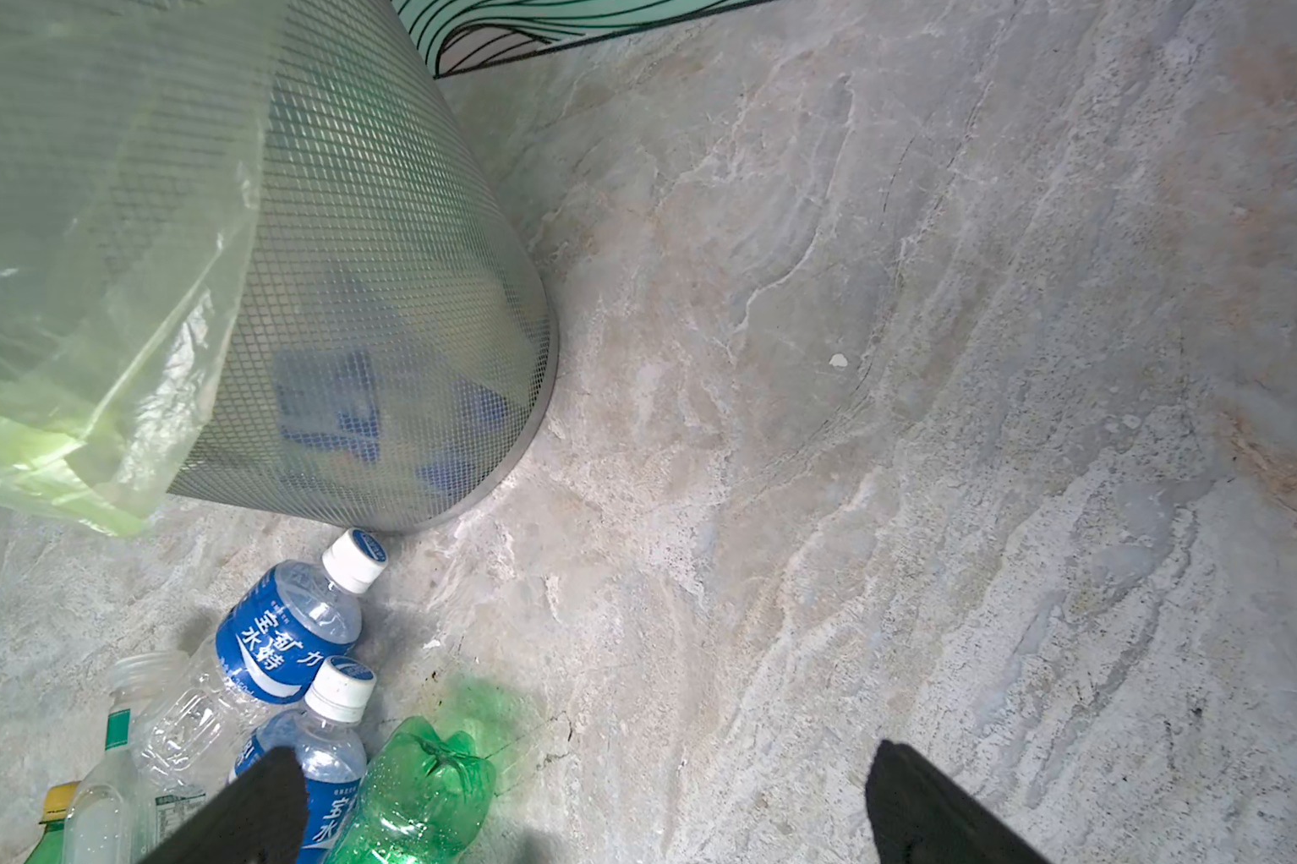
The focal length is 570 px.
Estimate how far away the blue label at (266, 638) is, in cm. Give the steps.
Actual size ≈ 5.6 cm
Endpoints: (234, 607), (311, 681)
Size in the image = √((311 - 234)² + (681 - 607)²) = 107 px
Depth = focal length × actual size / size in the image = 570 × 5.6 / 107 = 29.8 cm
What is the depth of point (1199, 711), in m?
0.219
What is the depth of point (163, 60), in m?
0.126
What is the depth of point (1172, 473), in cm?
24.2
